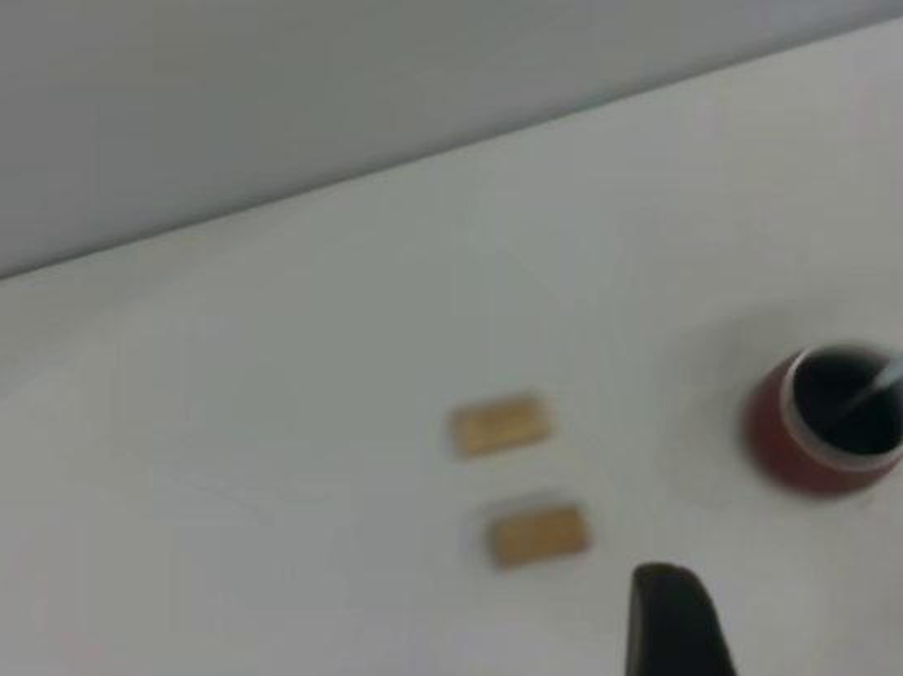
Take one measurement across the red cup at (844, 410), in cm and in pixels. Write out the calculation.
Actual size ≈ 8.7 cm
Edges: (793, 355), (895, 465)
Size in the image = √((895 - 793)² + (465 - 355)²) = 150 px
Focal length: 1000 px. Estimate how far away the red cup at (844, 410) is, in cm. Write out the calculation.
Distance = focal length · actual size / size in the image = 1000 · 8.7 / 150 = 58.0 cm
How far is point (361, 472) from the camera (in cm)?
68.7
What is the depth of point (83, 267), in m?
0.742
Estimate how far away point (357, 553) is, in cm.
67.0
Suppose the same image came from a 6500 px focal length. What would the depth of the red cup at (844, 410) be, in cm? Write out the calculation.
Distance = focal length · actual size / size in the image = 6500 · 8.7 / 150 = 377.0 cm
